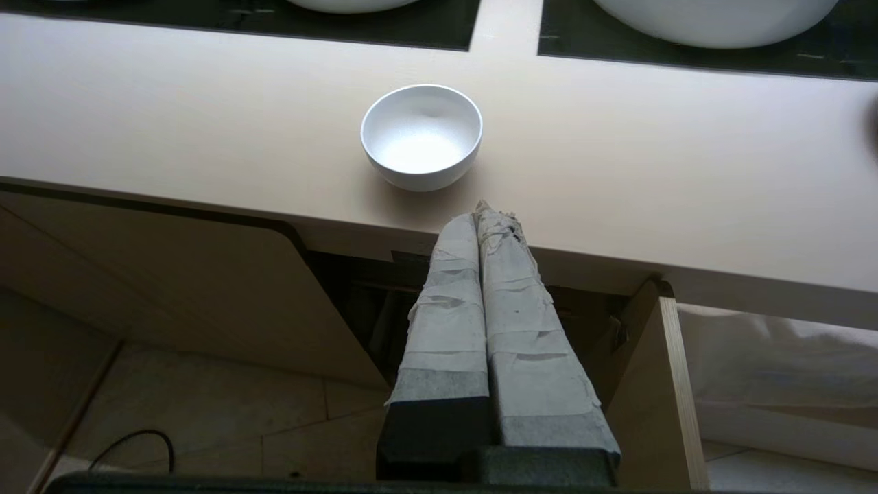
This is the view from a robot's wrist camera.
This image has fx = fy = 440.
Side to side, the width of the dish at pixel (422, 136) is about 11.3 cm.
